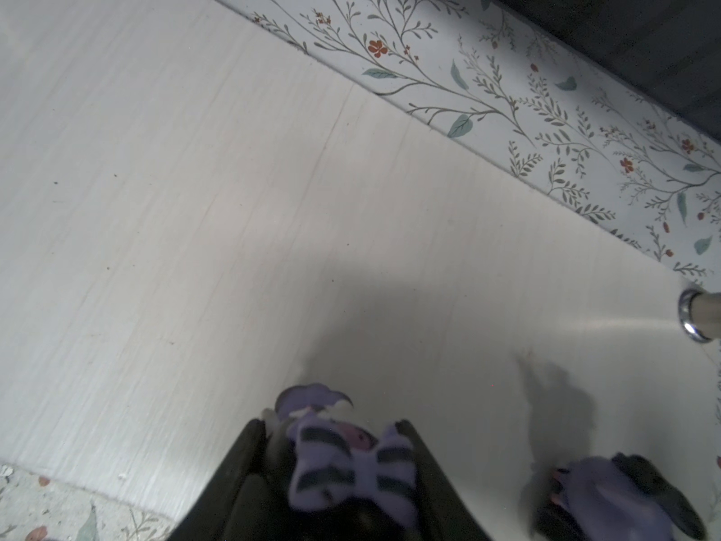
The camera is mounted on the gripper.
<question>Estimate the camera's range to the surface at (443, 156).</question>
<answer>16.9cm.</answer>
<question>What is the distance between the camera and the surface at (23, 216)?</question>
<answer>10.4cm.</answer>
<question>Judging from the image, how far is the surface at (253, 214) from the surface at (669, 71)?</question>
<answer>45.1cm.</answer>
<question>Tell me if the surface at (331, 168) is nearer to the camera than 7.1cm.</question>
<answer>No.</answer>
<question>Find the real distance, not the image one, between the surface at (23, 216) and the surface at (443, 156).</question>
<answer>18.9cm.</answer>
